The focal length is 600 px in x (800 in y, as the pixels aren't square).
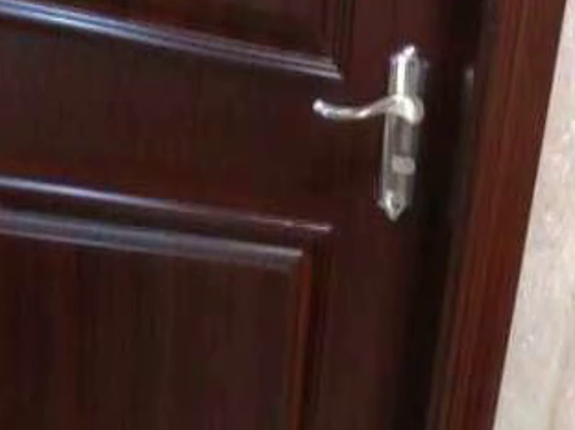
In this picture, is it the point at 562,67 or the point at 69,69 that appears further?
the point at 69,69

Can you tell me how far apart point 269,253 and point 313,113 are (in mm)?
143

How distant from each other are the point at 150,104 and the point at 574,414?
1.928ft

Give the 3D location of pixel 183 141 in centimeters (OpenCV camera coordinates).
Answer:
(-11.6, -6.3, 76.1)

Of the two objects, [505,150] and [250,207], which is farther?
[250,207]

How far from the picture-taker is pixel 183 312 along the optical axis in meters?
0.799

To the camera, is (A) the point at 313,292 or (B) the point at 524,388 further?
(A) the point at 313,292

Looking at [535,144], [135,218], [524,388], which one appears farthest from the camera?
[135,218]

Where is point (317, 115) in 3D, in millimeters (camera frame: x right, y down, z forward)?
(39, -89, 749)

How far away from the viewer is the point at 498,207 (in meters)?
0.626

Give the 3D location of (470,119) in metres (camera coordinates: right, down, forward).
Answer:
(0.202, -0.080, 0.655)

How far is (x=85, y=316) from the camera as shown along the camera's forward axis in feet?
2.642

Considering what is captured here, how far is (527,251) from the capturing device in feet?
2.208

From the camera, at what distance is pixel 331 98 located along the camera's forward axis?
0.745 m

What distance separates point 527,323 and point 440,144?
195 millimetres

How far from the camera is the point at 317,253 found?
30.64 inches

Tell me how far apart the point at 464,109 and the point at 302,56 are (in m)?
0.198

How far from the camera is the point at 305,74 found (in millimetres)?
740

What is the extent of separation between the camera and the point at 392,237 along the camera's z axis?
2.523ft

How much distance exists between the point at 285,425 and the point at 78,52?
16.57 inches

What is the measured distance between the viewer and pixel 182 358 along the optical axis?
0.812 metres

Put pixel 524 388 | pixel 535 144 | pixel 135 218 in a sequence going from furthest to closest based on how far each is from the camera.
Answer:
1. pixel 135 218
2. pixel 524 388
3. pixel 535 144

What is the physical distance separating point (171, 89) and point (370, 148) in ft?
0.776
